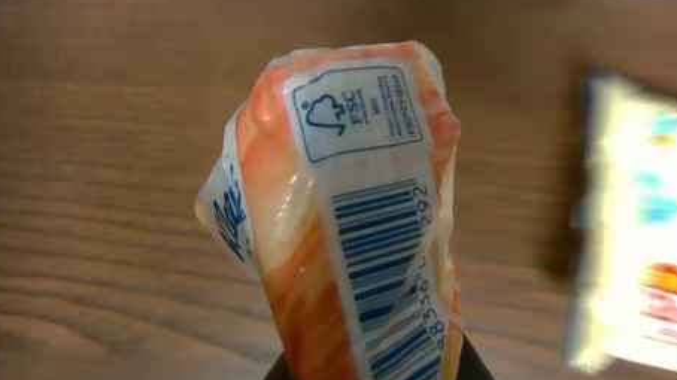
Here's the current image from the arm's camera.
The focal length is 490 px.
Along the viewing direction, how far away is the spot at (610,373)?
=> Roughly 23.6 cm
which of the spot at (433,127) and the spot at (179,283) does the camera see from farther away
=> The spot at (179,283)
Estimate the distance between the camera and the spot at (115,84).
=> Roughly 26.7 cm
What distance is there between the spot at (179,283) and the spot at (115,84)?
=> Roughly 11.3 cm
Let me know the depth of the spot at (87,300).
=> Roughly 26.3 cm
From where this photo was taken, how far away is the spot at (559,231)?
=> Roughly 24.0 cm
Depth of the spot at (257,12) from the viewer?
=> Roughly 26.1 cm
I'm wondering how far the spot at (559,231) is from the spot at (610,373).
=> Roughly 7.4 cm
